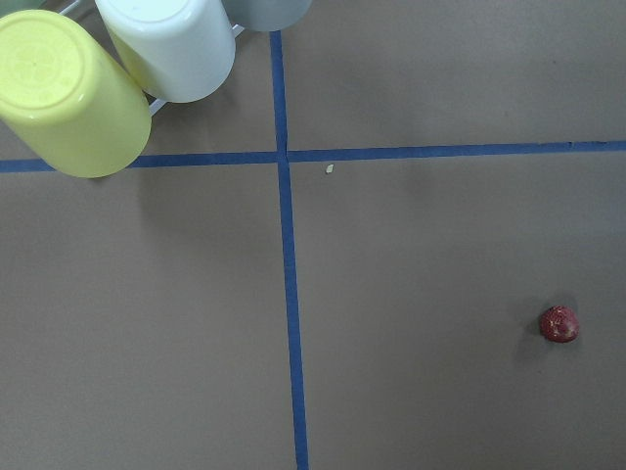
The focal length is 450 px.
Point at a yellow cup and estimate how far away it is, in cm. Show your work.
Position in the image: (70, 102)
Endpoints: (18, 136), (105, 52)
Size in the image = √((105 − 18)² + (136 − 52)²) = 121 px
Physical size ≈ 6.2 cm
Depth = focal length × physical size / size in the image = 450 × 6.2 / 121 = 23.1 cm
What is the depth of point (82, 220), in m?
0.36
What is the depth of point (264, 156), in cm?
38.3
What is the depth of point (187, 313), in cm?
36.6
